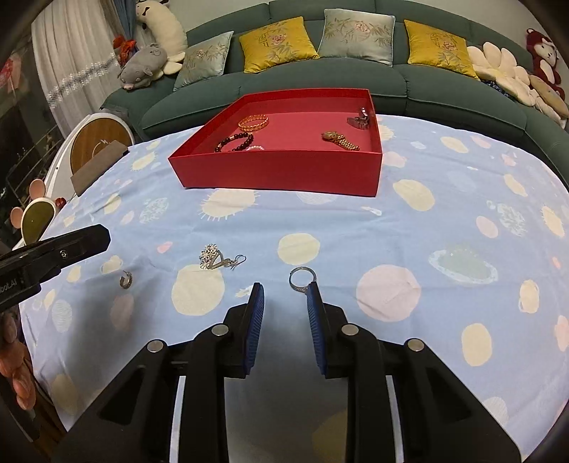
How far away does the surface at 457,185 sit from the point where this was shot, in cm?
19.1 centimeters
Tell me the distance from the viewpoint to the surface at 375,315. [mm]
130 millimeters
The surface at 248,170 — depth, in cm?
21.8 centimeters
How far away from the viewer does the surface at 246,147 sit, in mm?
310 millimeters
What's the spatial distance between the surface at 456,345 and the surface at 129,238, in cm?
34.8 centimeters
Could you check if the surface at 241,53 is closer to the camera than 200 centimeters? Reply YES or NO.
YES
